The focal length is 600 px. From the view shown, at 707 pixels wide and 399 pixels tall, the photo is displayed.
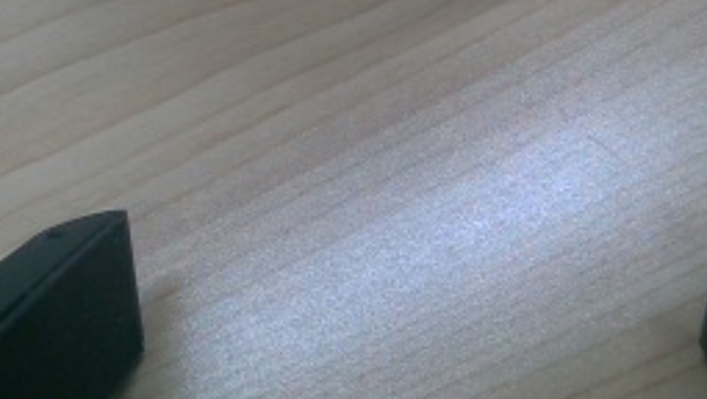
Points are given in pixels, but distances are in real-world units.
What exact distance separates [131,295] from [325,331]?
43 millimetres

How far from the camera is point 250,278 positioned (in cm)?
12.9

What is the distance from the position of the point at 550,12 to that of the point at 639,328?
3.44 inches

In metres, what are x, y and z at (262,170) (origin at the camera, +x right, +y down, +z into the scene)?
(-0.021, -0.007, 0.141)

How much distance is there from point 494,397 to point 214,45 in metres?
0.110

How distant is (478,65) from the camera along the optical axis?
0.154 m

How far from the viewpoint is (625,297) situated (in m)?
0.124

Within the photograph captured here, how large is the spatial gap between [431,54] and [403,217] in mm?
48

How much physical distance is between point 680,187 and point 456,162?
52 millimetres

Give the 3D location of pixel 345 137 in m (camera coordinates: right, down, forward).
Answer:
(-0.002, -0.015, 0.145)

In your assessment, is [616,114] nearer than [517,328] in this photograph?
No

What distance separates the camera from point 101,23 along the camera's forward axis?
16.4 cm

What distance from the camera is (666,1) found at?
0.162m

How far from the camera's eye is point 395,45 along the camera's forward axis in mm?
158

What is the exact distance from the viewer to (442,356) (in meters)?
0.120

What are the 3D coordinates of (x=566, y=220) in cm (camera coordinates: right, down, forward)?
(4.8, 0.5, 13.3)

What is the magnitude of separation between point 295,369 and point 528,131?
7.7 centimetres

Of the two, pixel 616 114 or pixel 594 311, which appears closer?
pixel 594 311

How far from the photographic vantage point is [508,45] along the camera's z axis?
0.514 feet

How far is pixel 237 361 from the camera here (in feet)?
0.395

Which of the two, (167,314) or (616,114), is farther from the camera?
(616,114)
